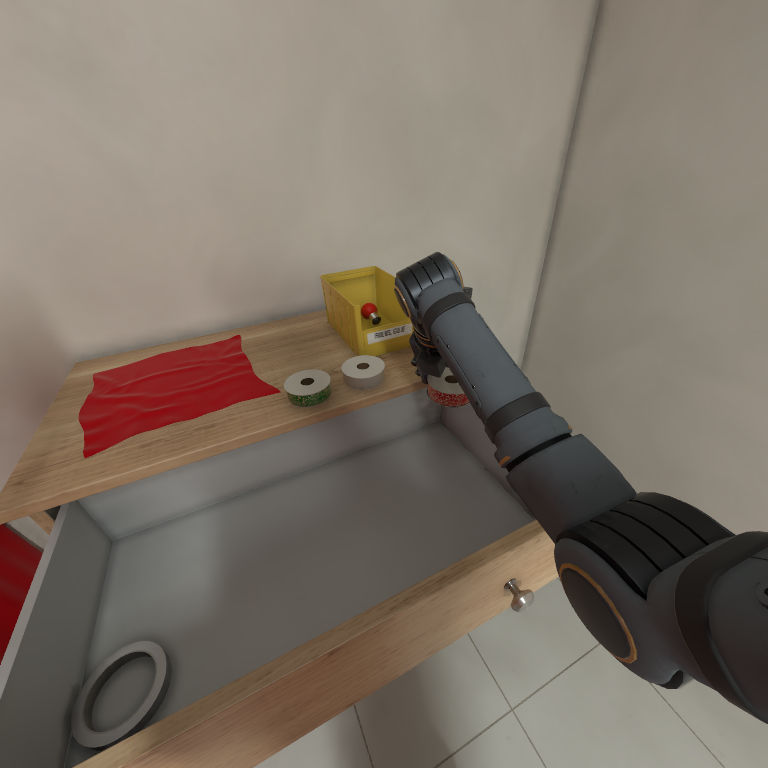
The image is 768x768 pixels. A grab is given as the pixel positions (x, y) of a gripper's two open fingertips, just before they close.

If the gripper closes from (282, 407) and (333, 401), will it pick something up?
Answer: No

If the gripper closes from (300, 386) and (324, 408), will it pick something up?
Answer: No

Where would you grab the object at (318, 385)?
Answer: [[284, 396], [333, 386]]

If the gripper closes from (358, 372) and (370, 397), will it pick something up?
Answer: No

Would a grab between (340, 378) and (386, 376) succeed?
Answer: Yes

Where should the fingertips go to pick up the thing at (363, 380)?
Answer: [[340, 377], [386, 373]]

